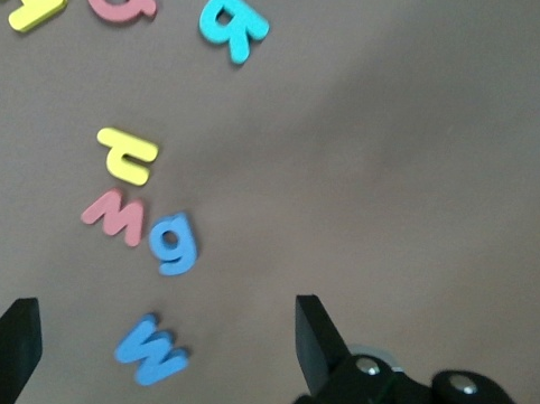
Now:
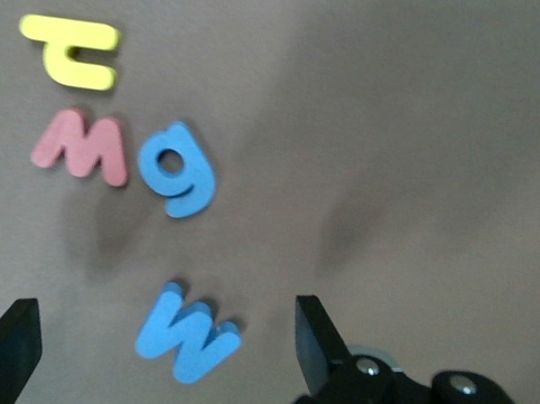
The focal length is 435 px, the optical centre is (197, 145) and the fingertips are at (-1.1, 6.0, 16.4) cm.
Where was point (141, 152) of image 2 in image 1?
[153, 227]
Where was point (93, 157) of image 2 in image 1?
[122, 224]
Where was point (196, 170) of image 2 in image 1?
[185, 247]
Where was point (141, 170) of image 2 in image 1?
[150, 239]
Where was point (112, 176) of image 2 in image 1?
[130, 239]
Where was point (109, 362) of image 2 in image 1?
[92, 360]
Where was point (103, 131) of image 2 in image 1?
[132, 209]
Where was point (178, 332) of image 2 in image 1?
[146, 349]
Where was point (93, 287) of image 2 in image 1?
[94, 309]
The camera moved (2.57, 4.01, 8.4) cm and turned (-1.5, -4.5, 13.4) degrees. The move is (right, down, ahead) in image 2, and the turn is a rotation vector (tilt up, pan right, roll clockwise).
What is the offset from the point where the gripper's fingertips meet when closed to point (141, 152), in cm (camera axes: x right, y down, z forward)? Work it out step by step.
Same point in image 1: (153, 227)
Lens distortion: small
With the camera's turn undone = (153, 227) rotated by (1.5, 4.5, -13.4) degrees = (206, 219)
Parallax in y = 219 - 152 = 67 px
Pixels from centre = 219 - 145 = 74 px
Depth = (focal length * move down - pixels from centre * move ahead) / parallax = (435 * 4.01 - 74 * 8.4) / 67 = (1744.35 - 621.6) / 67 = 1122.75 / 67 = 16.8 cm
Right of the camera = (x - centre x) * depth / focal length = (141 - 197) * 16.8 / 435 = -2.2 cm
Down from the camera = (y - centre y) * depth / focal length = (152 - 145) * 16.8 / 435 = 0.3 cm
From the fingertips = (right, down, depth) - fingertips = (-2.2, 0.3, 16.8) - (-1.1, 6.0, 16.4) = (-1.1, -5.7, 0.4) cm
Would closing now pinch that exact spot? no
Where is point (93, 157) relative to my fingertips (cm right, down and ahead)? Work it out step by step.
Same point in image 1: (122, 224)
Lens distortion: small
With the camera's turn undone = (122, 224) rotated by (1.5, 4.5, -13.4) degrees = (175, 223)
Parallax in x = 175 - 93 = 82 px
Pixels from centre = 175 - 197 = -22 px
Depth = (focal length * move right - pixels from centre * move ahead) / parallax = (435 * 2.57 - (-22) * 8.4) / 82 = (1117.95 - (-184.8)) / 82 = 1302.75 / 82 = 15.9 cm
Right of the camera = (x - centre x) * depth / focal length = (93 - 197) * 15.9 / 435 = -3.8 cm
Down from the camera = (y - centre y) * depth / focal length = (157 - 145) * 15.9 / 435 = 0.4 cm
From the fingertips = (right, down, depth) - fingertips = (-3.8, 0.4, 15.9) - (-1.1, 6.0, 16.4) = (-2.7, -5.6, -0.5) cm
Would closing now pinch that exact spot? no
